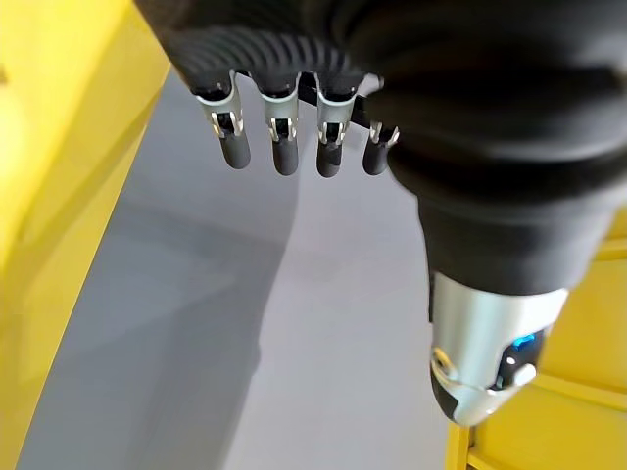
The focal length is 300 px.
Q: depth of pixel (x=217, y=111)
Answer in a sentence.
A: Seen from the camera, pixel (x=217, y=111) lies at a depth of 5.2 inches.
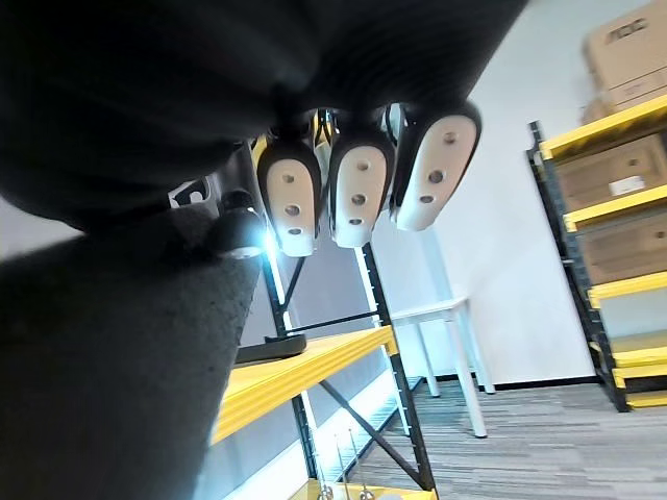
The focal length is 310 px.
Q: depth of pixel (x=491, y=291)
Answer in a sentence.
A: Seen from the camera, pixel (x=491, y=291) lies at a depth of 79.0 inches.
